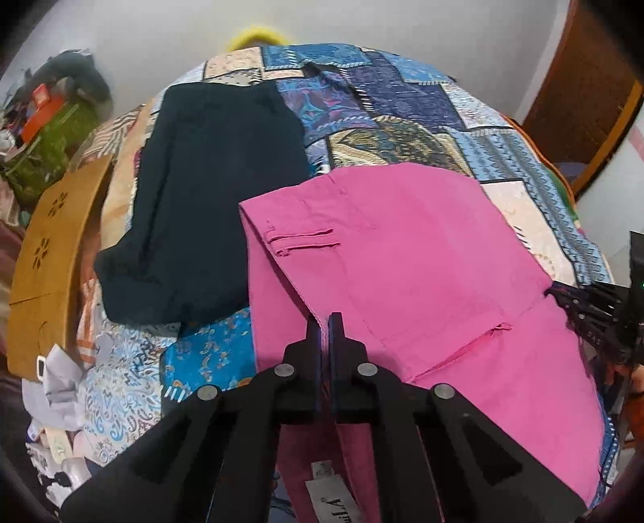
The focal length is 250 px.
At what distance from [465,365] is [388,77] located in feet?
1.741

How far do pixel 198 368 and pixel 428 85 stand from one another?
60.8 cm

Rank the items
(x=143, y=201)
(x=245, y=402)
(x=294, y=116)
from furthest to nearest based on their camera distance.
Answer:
(x=294, y=116) > (x=143, y=201) > (x=245, y=402)

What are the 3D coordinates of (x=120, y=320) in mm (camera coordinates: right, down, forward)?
(-210, 64, 187)

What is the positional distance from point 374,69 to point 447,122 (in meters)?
0.197

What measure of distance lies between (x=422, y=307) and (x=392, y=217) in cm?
7.9

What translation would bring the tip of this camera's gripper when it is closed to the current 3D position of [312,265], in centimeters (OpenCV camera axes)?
(-0.6, -3.1, 2.1)

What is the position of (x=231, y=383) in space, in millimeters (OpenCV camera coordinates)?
(-62, 84, 144)

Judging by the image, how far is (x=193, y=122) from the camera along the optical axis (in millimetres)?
242

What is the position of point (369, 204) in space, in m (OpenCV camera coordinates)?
(0.036, -0.043, 0.190)

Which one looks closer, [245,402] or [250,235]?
[245,402]

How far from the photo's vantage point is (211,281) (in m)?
0.191

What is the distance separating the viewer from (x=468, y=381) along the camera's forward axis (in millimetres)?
112

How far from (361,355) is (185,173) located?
25.2 centimetres

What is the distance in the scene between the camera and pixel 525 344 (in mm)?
126

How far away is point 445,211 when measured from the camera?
20.6 centimetres

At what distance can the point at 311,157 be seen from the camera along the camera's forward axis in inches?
10.62

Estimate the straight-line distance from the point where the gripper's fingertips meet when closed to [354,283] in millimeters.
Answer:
33

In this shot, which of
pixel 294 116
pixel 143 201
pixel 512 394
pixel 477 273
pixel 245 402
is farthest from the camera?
pixel 294 116

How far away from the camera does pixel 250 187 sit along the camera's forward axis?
0.713 ft

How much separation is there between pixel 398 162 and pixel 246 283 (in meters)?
0.190

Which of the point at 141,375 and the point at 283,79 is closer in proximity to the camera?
the point at 141,375

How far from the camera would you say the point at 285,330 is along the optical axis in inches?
5.06

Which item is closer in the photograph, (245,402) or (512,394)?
(245,402)

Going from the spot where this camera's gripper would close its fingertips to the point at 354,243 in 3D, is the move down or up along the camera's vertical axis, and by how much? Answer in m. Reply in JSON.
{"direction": "up", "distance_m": 0.045}

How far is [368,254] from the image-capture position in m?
0.164

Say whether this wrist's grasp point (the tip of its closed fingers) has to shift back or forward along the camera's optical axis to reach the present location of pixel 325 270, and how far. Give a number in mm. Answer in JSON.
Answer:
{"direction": "forward", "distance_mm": 21}
